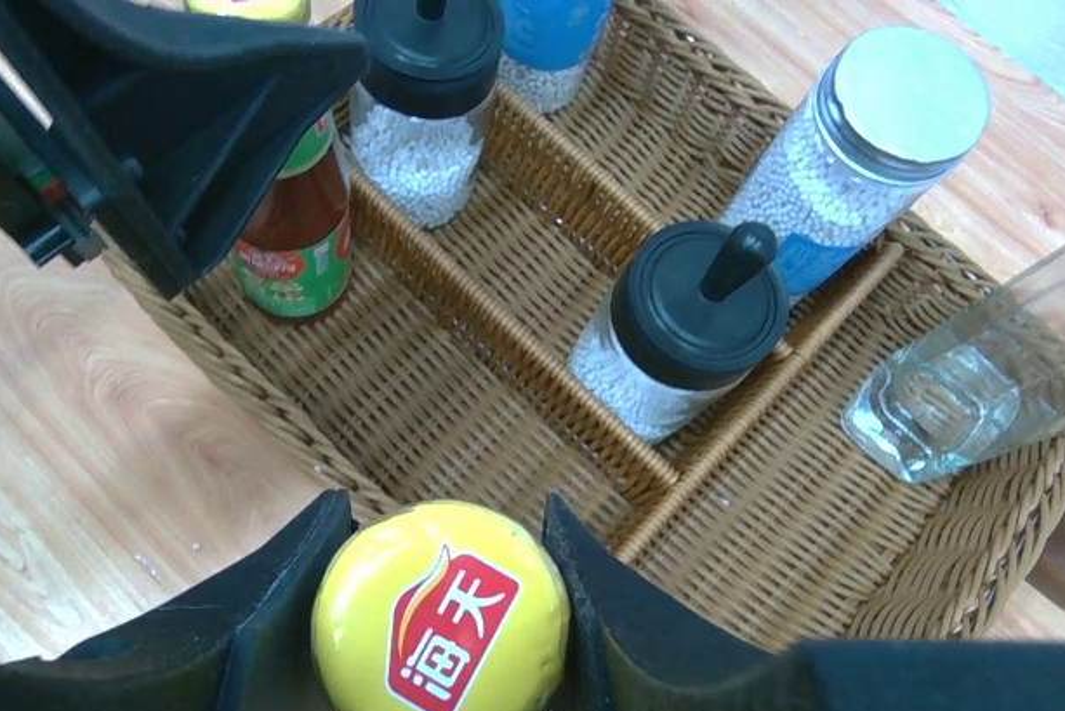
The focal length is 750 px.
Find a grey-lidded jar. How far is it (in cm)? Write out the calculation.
Location: (888, 122)
Opposite edges: (806, 97), (908, 207)
Span in the image = sqrt((908 - 806)^2 + (207 - 97)^2) = 150 px
Actual span ≈ 5.6 cm
Depth = focal length * actual span / span in the image = 750 * 5.6 / 150 = 28.0 cm
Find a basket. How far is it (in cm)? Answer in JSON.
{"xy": [417, 392], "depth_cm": 36.6}
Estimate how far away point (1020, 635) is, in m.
0.37
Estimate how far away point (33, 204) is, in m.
0.17
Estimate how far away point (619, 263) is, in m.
0.39
